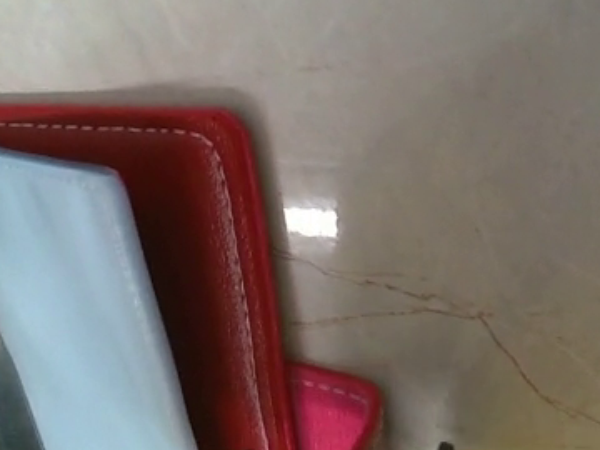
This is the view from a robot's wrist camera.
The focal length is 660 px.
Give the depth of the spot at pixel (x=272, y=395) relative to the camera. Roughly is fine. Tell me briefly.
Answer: The depth of the spot at pixel (x=272, y=395) is 0.10 meters.
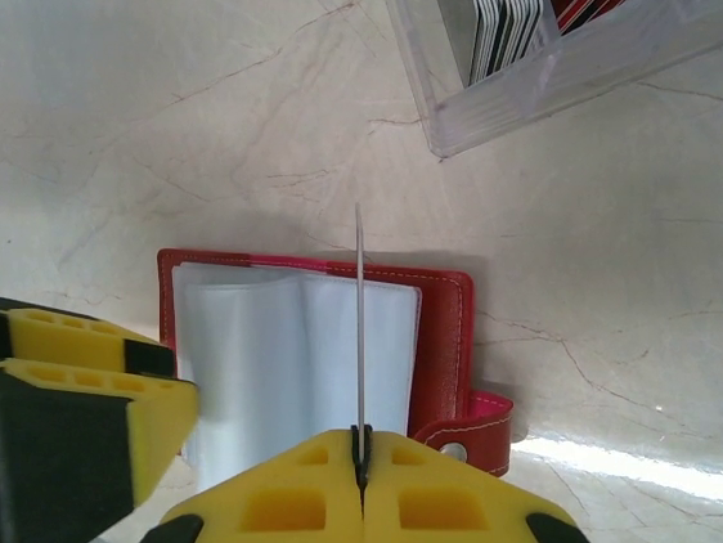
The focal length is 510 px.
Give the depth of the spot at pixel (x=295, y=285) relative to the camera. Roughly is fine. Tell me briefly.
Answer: The depth of the spot at pixel (x=295, y=285) is 0.21 meters.
